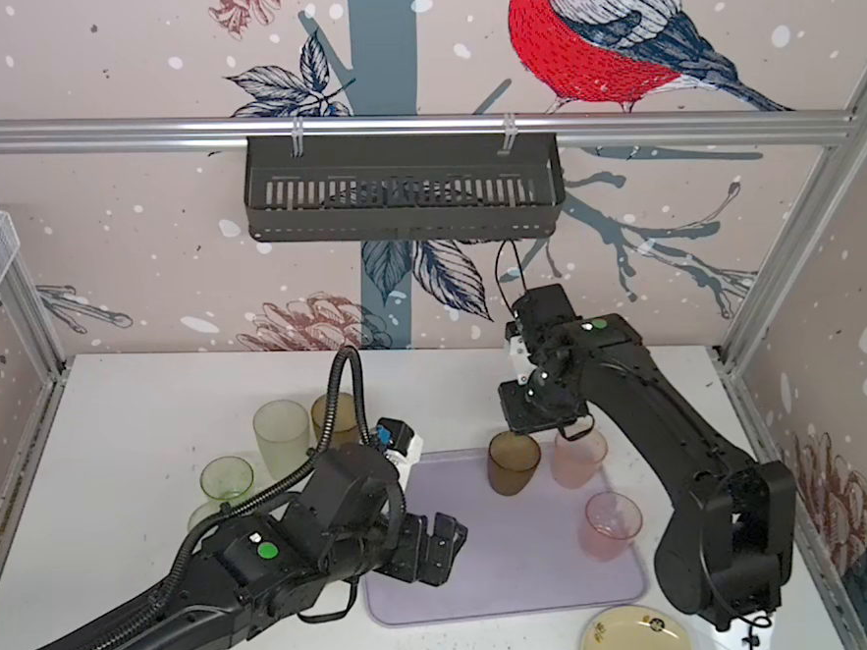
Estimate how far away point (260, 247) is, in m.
1.12
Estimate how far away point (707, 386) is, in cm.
118.7
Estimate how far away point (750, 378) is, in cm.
126.2
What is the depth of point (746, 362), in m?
1.24
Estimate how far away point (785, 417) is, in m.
1.13
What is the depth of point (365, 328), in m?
1.24
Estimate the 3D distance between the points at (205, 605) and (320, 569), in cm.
10.0
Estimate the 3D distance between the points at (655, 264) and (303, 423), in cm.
61.9
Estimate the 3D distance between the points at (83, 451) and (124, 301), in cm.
26.2
